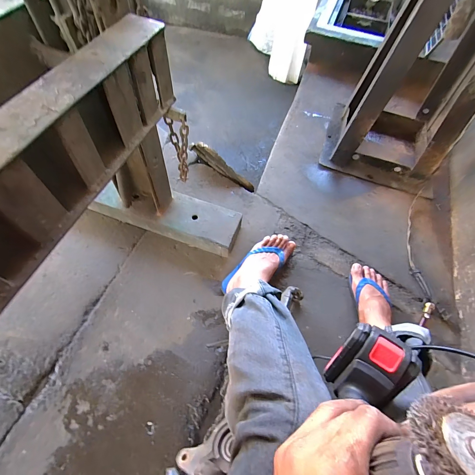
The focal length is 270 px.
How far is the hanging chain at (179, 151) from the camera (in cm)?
58.3
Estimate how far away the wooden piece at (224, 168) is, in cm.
94.0
